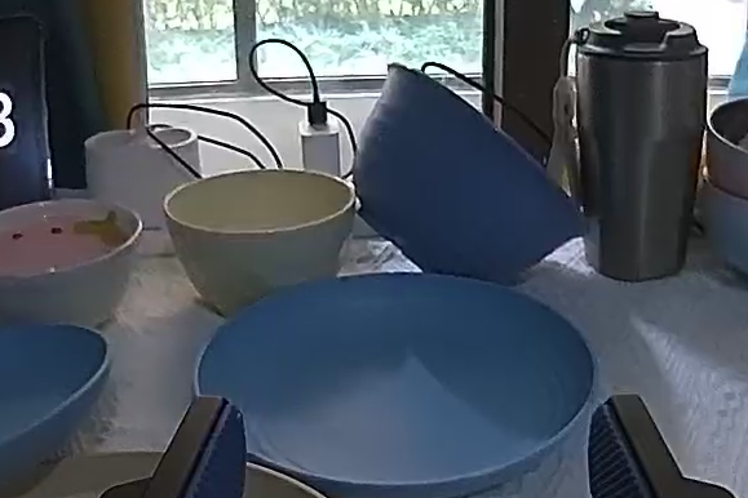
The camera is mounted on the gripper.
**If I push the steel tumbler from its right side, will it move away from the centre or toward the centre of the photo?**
toward the centre

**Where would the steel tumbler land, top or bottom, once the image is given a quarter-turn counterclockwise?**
top

